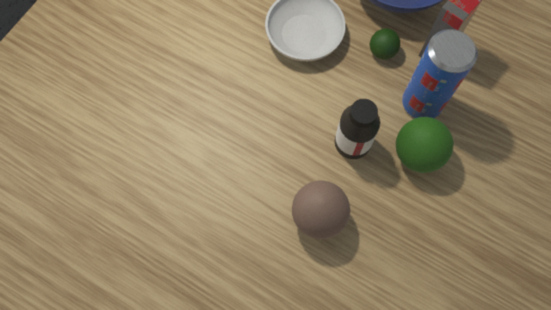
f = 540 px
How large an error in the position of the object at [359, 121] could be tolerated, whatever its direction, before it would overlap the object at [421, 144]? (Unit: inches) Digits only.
1

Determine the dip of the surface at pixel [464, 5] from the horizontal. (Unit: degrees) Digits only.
0

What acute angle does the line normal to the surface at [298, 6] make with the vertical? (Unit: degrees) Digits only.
38

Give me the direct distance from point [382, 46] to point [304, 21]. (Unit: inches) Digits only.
5

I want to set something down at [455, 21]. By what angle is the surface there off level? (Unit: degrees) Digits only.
89

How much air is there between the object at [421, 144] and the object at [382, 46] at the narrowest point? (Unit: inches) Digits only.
4

